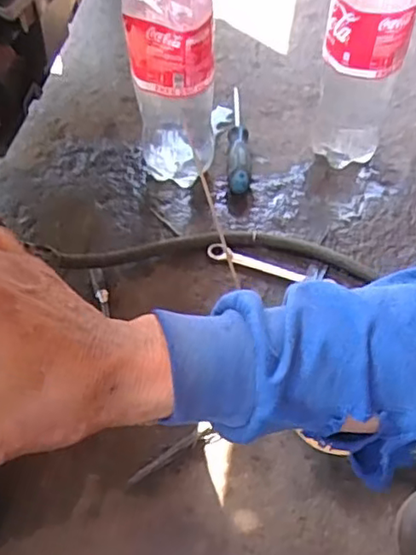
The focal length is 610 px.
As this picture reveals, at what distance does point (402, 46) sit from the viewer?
71.2 cm

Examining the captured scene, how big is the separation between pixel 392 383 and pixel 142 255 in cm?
48.6

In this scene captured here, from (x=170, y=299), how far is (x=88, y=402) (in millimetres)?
465

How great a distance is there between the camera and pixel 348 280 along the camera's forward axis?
0.73m

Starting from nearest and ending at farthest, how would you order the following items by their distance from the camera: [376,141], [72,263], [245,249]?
[72,263], [245,249], [376,141]

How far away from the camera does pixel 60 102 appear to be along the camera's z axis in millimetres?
937

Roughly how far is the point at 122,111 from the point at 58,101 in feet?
0.31

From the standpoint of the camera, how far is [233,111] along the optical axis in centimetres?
92.5

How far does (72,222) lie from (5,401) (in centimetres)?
56.4

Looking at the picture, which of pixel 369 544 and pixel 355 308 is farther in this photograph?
pixel 369 544

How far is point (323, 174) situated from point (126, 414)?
2.110ft

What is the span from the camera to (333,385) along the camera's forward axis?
0.28 meters

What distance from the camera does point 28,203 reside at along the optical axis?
0.81 meters

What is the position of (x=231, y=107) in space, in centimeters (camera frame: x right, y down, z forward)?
(3.4, -24.5, 93.3)

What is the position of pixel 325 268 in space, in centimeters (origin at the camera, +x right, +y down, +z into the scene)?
(14.2, -0.9, 74.3)

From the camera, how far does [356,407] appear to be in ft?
0.93

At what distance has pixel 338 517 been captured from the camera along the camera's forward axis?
1.881 feet

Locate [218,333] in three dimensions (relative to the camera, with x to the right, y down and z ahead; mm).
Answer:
(5, 28, 286)

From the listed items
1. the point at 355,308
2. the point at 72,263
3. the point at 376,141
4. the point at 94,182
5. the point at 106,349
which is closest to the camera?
the point at 106,349

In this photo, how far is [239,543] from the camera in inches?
21.85

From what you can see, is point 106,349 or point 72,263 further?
point 72,263

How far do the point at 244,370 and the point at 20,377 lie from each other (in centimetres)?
9.8

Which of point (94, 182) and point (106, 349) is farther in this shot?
point (94, 182)
